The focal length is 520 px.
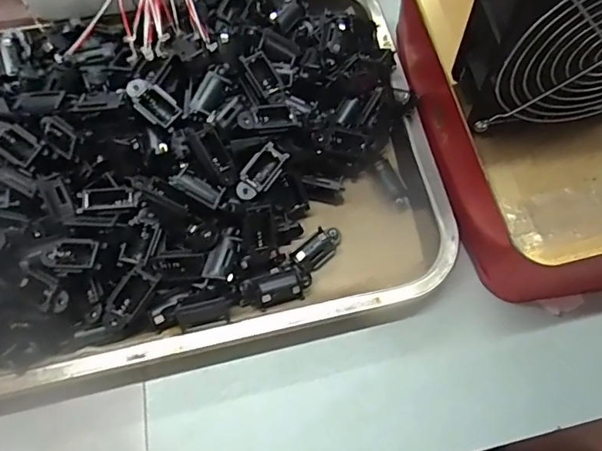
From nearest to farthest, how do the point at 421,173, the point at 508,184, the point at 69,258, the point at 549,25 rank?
the point at 549,25 < the point at 508,184 < the point at 69,258 < the point at 421,173

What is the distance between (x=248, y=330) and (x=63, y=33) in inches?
9.13

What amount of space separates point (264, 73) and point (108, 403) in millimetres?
211

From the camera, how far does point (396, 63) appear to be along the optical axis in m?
0.357

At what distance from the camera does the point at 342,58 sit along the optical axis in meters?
0.346

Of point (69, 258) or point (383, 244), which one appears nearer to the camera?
point (69, 258)

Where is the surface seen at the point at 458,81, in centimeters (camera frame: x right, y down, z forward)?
(9.2, -8.4, 28.8)

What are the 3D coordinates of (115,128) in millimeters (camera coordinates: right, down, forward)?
(-108, -58, 320)

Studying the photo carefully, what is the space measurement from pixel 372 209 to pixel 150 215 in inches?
5.32

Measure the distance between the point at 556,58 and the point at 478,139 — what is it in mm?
62

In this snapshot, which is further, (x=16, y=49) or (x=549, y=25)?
(x=16, y=49)

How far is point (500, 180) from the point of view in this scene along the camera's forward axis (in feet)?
0.883

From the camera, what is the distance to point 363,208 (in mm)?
338

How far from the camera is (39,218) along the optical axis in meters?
0.318

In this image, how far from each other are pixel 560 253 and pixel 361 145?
137 millimetres

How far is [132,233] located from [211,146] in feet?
0.218

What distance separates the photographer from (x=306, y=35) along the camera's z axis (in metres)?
0.359

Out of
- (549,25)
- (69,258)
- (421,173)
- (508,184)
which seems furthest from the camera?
(421,173)

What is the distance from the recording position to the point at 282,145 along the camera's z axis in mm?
314

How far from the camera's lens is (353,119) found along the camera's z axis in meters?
0.336

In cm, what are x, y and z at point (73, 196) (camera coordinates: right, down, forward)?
(-12.7, -1.8, 31.4)

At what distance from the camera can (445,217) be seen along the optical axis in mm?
310
